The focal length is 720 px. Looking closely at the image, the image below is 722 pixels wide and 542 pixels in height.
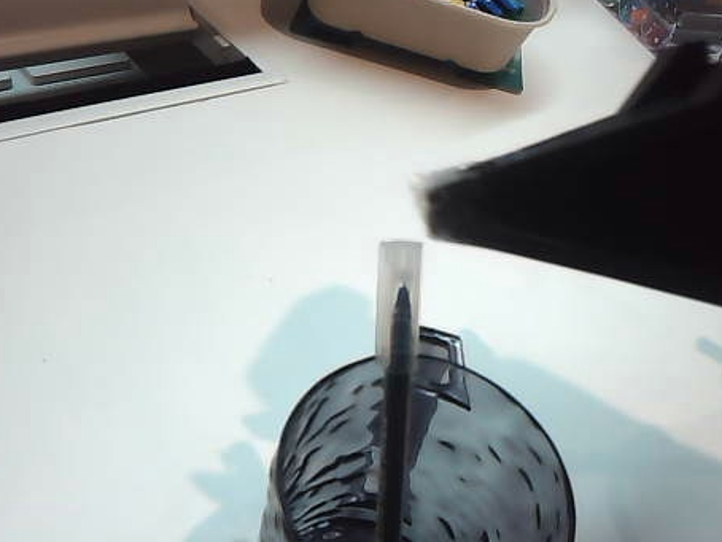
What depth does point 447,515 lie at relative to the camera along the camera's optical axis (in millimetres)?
243

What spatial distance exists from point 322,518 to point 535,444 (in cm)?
9.6

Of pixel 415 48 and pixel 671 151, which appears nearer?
pixel 671 151

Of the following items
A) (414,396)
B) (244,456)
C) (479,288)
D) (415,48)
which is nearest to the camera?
(414,396)

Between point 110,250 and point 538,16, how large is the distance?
1.147 ft

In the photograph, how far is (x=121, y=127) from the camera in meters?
0.414

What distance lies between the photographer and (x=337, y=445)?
0.227 metres

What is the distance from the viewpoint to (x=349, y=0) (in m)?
0.503

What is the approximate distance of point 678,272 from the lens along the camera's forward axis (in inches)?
5.85

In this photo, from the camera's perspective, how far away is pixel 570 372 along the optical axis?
350 mm

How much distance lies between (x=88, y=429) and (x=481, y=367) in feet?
0.569

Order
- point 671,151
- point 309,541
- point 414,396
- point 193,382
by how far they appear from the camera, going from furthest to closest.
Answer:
1. point 193,382
2. point 309,541
3. point 414,396
4. point 671,151

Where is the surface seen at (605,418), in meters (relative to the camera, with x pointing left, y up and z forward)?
(-0.114, -0.069, 0.333)

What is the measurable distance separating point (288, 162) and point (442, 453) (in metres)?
0.239

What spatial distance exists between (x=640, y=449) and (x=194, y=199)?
25.2 centimetres

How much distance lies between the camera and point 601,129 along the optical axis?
0.495ft

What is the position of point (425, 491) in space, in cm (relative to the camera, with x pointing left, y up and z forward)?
(-2.2, -7.5, 24.4)

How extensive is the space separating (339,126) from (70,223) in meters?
0.182

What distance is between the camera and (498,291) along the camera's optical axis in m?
0.381

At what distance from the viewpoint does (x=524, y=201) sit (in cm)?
15.8

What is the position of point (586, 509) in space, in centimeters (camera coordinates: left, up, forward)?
(-9.3, -9.9, 29.5)

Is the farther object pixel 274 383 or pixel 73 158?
pixel 73 158

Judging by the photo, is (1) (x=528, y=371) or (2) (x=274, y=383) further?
(1) (x=528, y=371)
